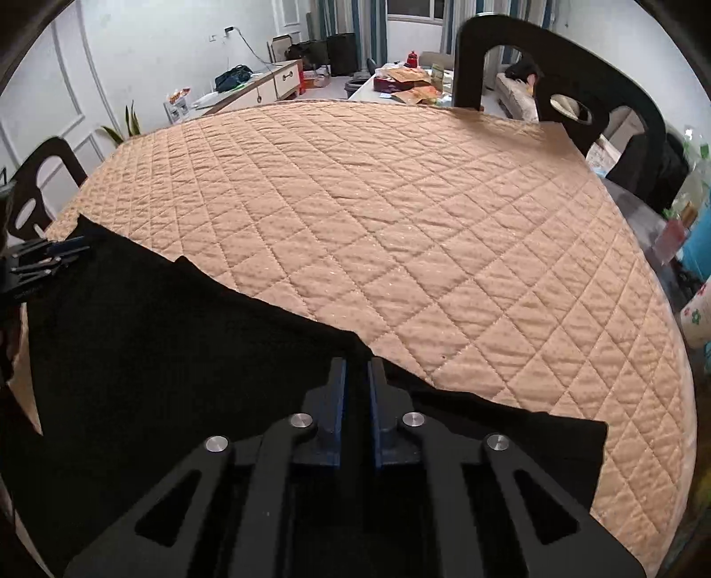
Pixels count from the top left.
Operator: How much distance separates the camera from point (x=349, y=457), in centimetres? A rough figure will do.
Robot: 10 centimetres
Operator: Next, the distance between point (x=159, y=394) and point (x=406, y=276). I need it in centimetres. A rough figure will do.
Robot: 16 centimetres
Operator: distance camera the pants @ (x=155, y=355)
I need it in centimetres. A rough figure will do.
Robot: 13 centimetres
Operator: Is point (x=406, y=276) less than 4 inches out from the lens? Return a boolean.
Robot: false
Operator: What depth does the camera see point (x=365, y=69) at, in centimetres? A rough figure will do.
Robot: 274 centimetres
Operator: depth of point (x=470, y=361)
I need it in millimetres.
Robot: 128 millimetres
